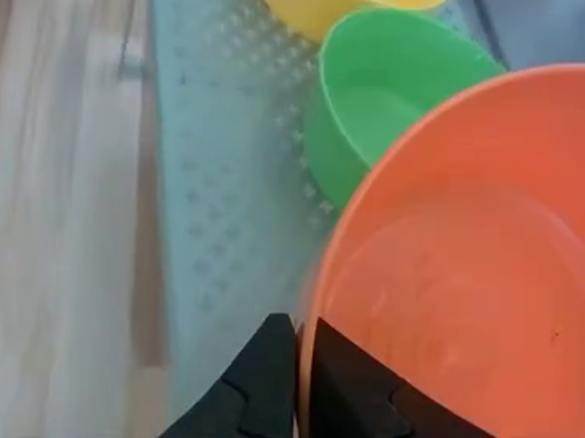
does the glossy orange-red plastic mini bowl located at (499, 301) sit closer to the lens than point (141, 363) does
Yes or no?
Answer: Yes.
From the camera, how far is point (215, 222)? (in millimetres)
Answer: 218 mm.
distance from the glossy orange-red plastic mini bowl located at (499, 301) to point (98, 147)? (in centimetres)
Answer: 30.7 cm.
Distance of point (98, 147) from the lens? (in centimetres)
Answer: 36.6 cm.
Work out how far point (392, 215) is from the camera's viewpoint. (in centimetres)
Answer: 13.2 cm.
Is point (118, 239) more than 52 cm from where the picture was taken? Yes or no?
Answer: No.
